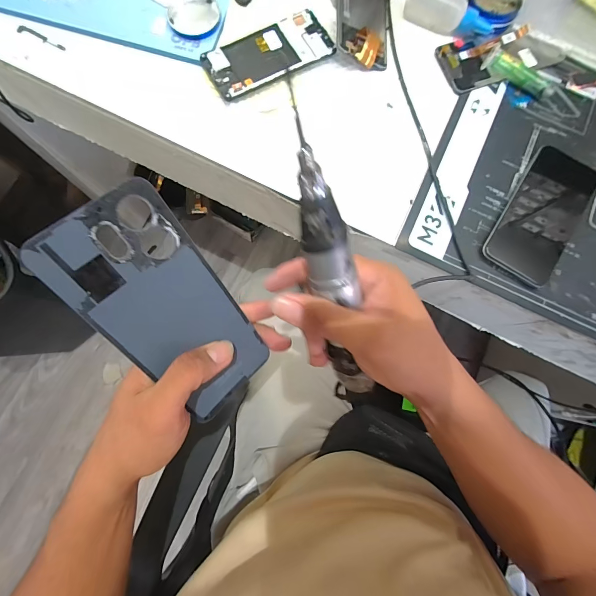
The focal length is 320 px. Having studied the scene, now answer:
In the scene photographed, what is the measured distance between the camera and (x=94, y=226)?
0.530 ft

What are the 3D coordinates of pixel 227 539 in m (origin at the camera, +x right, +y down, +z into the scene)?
(-0.065, 0.218, 0.287)

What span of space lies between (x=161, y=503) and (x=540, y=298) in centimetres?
50.8

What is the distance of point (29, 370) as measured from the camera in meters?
1.01

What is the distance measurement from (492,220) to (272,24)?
0.35 meters

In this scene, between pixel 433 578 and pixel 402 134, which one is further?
pixel 402 134

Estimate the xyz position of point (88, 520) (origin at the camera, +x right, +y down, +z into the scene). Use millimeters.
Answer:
(-142, 149, 209)

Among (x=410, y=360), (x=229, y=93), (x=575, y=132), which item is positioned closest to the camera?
(x=410, y=360)

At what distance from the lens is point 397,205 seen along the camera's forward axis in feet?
1.22

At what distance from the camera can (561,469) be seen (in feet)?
0.89

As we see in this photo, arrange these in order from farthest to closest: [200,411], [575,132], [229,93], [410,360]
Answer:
1. [575,132]
2. [229,93]
3. [200,411]
4. [410,360]

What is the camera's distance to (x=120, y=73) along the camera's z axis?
1.214 feet

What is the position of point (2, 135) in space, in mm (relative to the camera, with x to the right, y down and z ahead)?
(-713, -392, 726)

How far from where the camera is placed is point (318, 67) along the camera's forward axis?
1.263ft

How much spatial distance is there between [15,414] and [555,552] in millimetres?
1338

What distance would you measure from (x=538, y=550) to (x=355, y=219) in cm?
33.5

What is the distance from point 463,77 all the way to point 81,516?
572mm

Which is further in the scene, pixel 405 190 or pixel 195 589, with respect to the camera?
pixel 405 190

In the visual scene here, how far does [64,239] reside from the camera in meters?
0.15

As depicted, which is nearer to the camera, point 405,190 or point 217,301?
point 217,301

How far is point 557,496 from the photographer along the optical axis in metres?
0.26

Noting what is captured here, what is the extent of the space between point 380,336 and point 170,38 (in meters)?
0.43

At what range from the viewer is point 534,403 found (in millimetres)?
570
